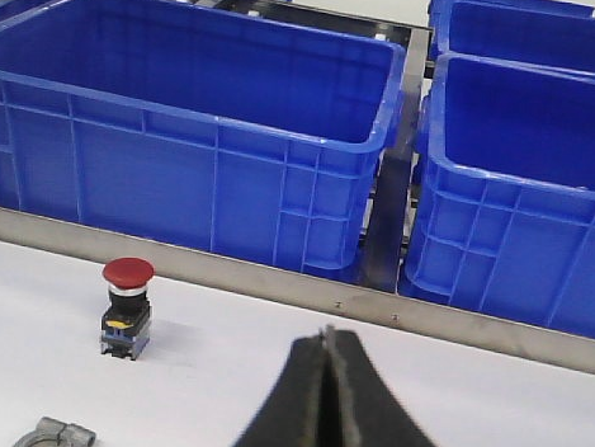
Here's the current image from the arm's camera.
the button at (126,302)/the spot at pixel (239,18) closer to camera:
the button at (126,302)
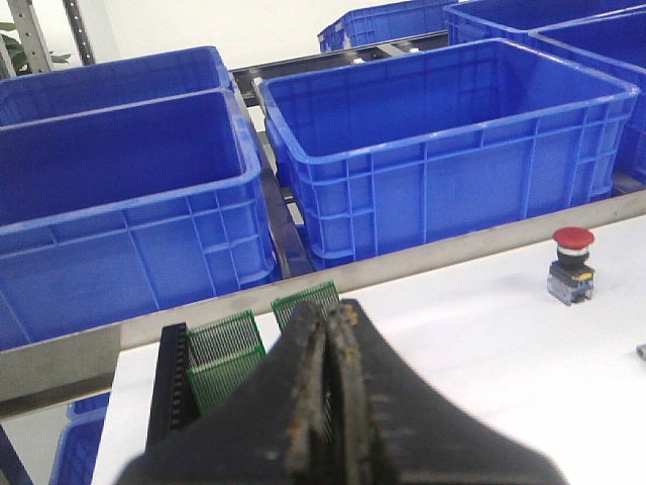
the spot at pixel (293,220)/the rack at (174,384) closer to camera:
the rack at (174,384)
